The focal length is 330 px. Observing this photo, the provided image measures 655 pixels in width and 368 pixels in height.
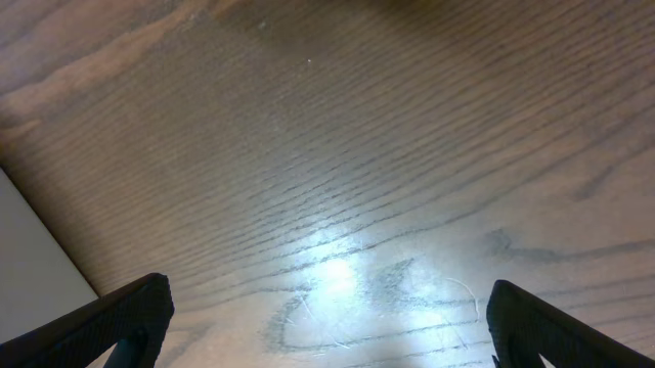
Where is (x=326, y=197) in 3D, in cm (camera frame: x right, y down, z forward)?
(0.2, 0.9, 20.7)

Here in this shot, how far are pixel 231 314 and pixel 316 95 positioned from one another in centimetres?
17.1

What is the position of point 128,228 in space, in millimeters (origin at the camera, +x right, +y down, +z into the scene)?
(-140, 33, 235)

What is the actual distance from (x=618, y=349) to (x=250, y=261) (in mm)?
202

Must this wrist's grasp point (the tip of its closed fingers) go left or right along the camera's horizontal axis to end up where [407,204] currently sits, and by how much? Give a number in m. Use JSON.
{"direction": "right", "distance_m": 0.051}

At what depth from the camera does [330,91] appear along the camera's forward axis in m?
0.188

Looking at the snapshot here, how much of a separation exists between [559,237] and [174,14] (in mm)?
258

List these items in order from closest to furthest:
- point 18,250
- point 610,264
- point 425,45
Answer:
point 425,45 < point 610,264 < point 18,250

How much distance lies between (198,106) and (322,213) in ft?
0.330

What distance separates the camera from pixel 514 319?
0.265 ft

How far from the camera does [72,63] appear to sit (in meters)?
0.203

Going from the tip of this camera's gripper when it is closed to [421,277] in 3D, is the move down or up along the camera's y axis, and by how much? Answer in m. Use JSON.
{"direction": "down", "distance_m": 0.027}

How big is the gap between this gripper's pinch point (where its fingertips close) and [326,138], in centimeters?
11.8

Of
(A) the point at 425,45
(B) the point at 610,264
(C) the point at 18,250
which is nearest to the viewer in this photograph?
(A) the point at 425,45

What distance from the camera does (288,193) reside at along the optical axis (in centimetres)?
21.0

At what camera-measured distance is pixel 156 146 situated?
8.38 inches

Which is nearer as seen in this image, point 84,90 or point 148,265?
point 84,90

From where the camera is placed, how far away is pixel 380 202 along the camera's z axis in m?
0.204

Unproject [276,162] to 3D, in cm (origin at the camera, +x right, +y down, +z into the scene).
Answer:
(-2.9, -1.3, 20.5)

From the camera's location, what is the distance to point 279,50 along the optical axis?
18.4cm

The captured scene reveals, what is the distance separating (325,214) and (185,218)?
9.7 cm

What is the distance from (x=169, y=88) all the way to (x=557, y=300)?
0.899ft

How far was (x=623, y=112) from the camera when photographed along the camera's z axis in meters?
0.170

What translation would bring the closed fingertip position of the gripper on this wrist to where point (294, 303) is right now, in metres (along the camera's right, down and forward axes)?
(-0.021, 0.051, 0.140)

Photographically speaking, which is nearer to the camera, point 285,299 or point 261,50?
point 261,50

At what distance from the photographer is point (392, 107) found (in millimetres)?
185

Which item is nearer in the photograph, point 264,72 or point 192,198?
point 264,72
